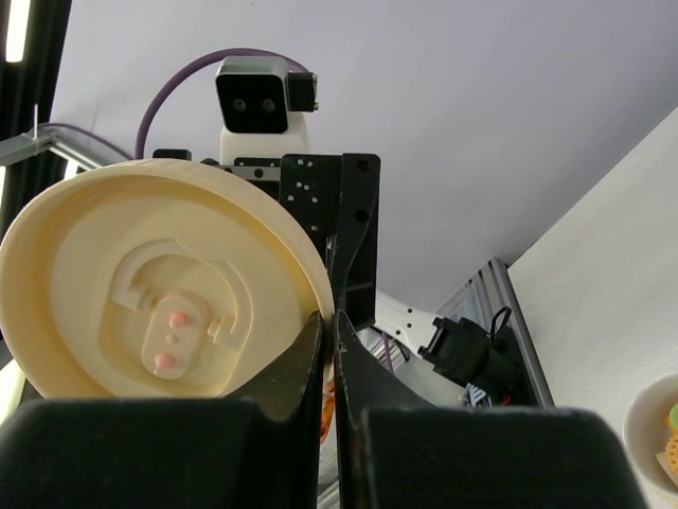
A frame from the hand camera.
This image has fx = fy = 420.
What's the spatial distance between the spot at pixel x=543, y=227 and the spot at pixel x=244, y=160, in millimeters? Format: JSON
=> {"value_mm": 714}
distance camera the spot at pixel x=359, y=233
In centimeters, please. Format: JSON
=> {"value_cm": 22.2}
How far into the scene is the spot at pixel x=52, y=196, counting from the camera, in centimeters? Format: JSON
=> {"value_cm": 12.7}
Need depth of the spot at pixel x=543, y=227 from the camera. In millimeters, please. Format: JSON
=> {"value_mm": 810}
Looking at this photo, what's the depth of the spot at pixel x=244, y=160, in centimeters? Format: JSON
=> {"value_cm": 26.7}
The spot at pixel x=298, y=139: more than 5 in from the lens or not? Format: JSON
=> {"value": true}
